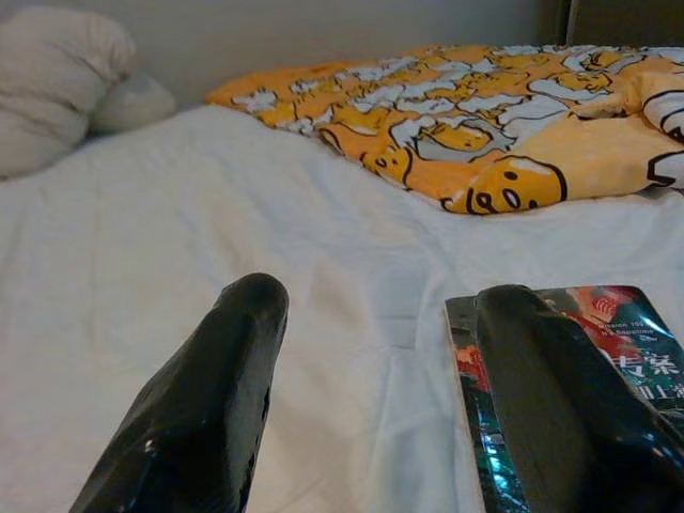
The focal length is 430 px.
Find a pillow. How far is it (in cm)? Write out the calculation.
Location: (139, 102)
Edge pixels: (90, 116), (166, 89)
Size in pixels = sqrt((166 - 90)^2 + (116 - 89)^2) = 81 px
Actual size: about 18.3 cm
Depth = focal length * actual size / size in pixels = 430 * 18.3 / 81 = 97.1 cm
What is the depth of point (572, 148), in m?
0.46
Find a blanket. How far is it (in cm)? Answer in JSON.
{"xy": [481, 128], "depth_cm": 63.7}
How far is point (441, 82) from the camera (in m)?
0.89
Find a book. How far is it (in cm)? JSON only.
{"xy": [616, 315], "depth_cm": 29.2}
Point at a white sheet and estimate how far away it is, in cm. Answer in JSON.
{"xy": [124, 239], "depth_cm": 50.8}
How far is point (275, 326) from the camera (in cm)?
9.4
